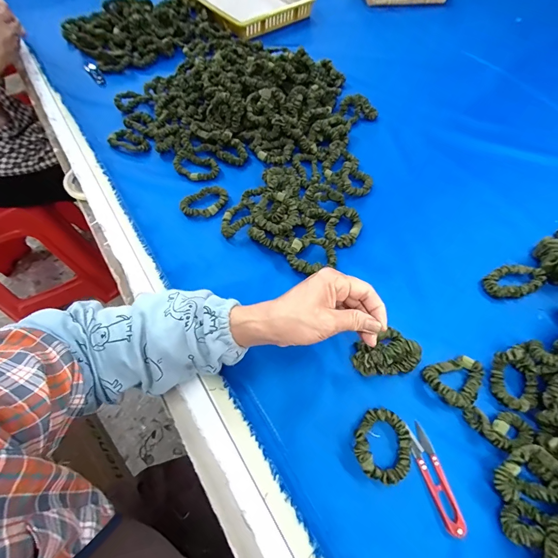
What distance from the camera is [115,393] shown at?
0.34 m

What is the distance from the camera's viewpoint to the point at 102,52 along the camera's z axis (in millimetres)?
790

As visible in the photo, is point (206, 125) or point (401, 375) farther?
point (206, 125)

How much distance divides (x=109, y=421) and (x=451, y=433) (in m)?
1.10

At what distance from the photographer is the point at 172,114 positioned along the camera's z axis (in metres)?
0.65

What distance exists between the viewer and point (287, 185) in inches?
20.68

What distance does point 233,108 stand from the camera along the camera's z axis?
594 millimetres

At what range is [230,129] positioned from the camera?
60.8cm

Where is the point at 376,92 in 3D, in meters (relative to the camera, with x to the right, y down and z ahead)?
(0.229, -0.436, 0.747)

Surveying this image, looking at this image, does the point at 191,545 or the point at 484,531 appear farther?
the point at 191,545

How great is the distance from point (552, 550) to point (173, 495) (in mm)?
442

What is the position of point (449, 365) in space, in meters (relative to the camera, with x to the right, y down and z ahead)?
(0.207, 0.105, 0.389)

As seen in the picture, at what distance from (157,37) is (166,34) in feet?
0.08

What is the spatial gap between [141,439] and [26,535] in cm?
101.6

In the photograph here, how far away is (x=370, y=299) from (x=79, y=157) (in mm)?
605

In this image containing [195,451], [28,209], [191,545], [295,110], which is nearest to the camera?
[195,451]

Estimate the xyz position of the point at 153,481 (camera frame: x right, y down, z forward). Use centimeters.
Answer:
(-18.6, 30.1, 47.5)

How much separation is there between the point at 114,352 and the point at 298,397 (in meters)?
0.21

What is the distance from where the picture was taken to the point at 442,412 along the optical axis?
1.225ft

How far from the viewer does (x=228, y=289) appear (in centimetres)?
47.3

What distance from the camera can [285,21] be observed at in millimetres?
899

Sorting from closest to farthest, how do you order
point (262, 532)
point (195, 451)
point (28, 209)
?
point (262, 532) → point (195, 451) → point (28, 209)

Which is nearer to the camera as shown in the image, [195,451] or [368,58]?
[195,451]
